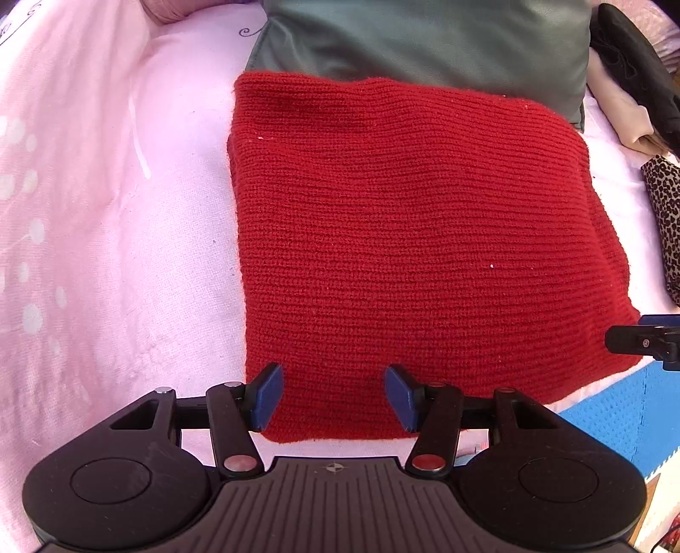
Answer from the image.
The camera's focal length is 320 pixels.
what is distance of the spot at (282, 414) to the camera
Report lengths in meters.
0.14 m
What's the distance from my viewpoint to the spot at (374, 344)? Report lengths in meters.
0.14 m
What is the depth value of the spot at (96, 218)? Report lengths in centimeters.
19 cm
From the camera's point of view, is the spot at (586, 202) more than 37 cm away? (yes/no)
No
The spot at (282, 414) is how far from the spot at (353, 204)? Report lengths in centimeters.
11 cm
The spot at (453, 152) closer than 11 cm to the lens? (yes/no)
No
